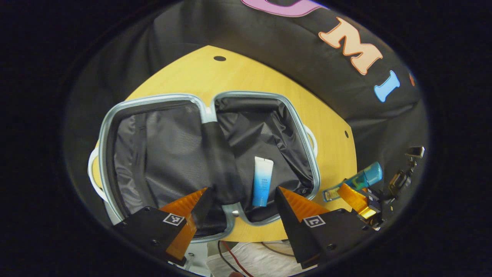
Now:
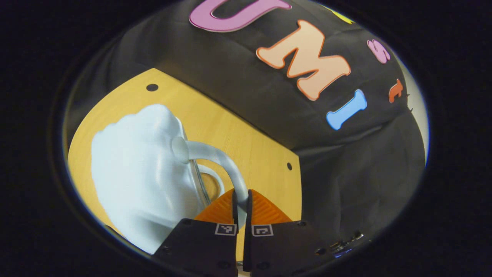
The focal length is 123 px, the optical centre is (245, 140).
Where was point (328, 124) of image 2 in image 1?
[376, 96]
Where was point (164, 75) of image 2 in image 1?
[224, 50]
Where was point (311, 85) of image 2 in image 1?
[361, 63]
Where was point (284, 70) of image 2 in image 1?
[340, 49]
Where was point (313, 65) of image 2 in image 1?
[358, 48]
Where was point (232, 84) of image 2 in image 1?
[300, 57]
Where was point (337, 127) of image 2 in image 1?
[383, 100]
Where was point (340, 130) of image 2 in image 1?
[385, 103]
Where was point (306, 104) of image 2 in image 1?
[359, 78]
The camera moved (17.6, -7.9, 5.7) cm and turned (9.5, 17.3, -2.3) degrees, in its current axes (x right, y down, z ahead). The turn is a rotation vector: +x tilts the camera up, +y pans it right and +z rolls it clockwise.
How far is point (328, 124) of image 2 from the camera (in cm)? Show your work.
Match in image 1: (376, 96)
Lens distortion: too large to triangulate
Depth ≈ 54.1 cm
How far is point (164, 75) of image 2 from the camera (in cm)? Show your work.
Match in image 1: (224, 50)
Lens distortion: too large to triangulate
Depth ≈ 44.3 cm
